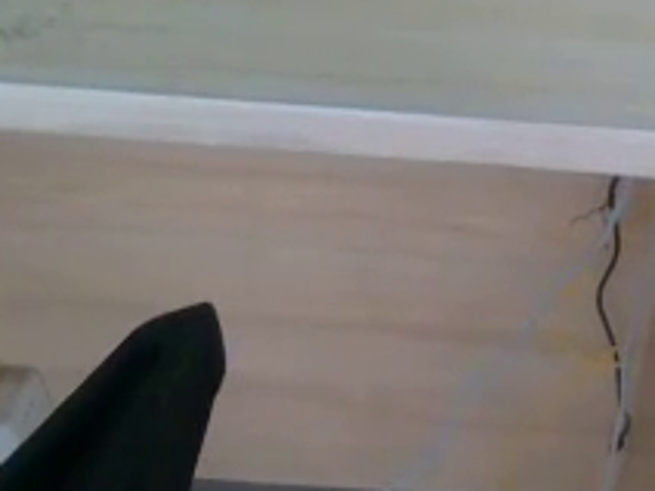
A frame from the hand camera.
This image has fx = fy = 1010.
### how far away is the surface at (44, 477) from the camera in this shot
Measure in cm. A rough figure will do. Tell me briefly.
10 cm, roughly.

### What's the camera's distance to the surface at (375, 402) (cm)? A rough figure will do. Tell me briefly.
Looks like 115 cm.

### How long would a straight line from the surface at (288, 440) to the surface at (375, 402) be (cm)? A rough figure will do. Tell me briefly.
Around 14 cm, point to point.

